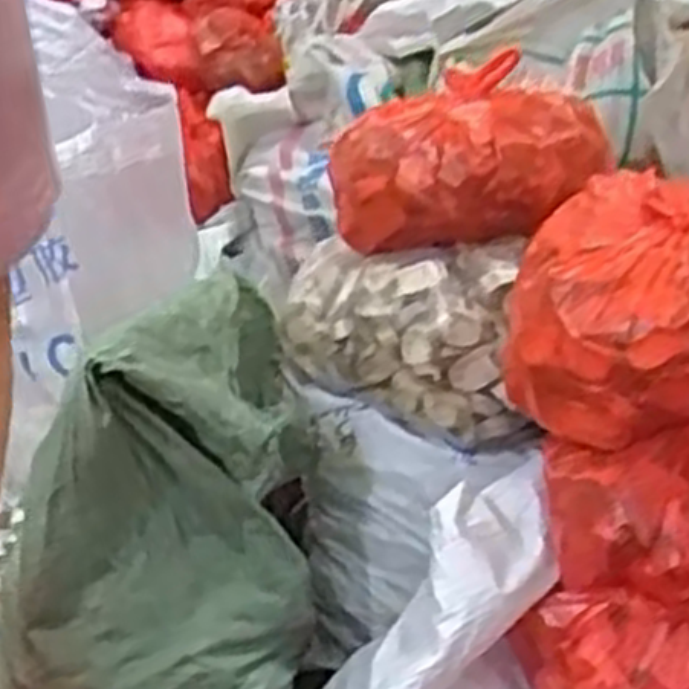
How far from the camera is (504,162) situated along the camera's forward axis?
4.151 feet

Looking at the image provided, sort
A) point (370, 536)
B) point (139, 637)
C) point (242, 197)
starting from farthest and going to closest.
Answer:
point (242, 197)
point (370, 536)
point (139, 637)

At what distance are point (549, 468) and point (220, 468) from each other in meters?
0.34

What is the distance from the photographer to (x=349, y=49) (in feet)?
7.69

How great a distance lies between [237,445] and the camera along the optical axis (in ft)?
4.01

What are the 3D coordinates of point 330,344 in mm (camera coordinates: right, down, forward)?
(-16, 1, 1367)

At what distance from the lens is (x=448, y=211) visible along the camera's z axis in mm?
1324

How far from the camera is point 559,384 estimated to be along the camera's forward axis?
1.08 metres

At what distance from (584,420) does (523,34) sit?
0.91 m

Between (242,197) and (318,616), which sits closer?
(318,616)

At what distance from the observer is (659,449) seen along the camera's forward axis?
1.07 m

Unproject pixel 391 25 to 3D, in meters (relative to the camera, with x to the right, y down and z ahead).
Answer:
(0.094, -0.635, 2.447)

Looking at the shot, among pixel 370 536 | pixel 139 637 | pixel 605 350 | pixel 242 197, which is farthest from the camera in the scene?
pixel 242 197

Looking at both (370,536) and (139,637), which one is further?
(370,536)

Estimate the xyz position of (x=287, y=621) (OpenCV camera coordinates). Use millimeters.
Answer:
(-64, 313, 1326)

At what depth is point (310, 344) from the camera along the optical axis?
4.625 feet

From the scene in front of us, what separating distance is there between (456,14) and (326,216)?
50.3cm

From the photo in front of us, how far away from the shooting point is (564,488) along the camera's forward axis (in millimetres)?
1104

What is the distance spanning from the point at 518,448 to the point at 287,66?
4.272 ft

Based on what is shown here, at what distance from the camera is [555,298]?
1081 mm

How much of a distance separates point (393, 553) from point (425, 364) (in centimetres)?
23.3

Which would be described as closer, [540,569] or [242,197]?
[540,569]

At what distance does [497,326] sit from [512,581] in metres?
0.27
